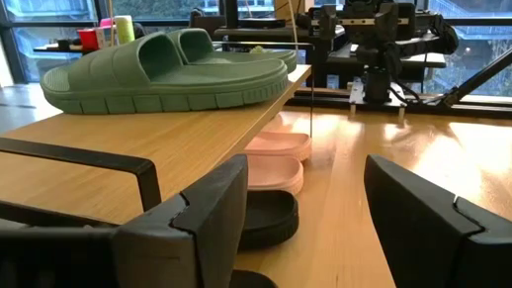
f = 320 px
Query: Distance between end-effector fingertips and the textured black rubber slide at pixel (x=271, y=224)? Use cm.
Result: 25.5cm
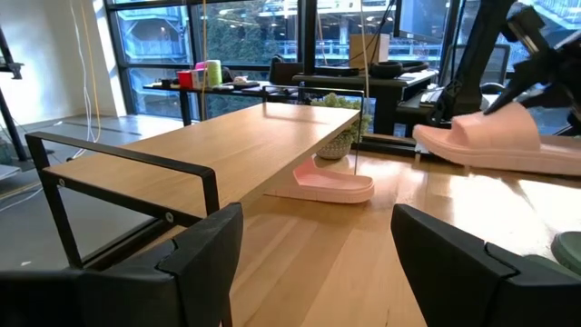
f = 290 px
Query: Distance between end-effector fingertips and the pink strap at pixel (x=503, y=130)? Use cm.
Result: 39.0cm
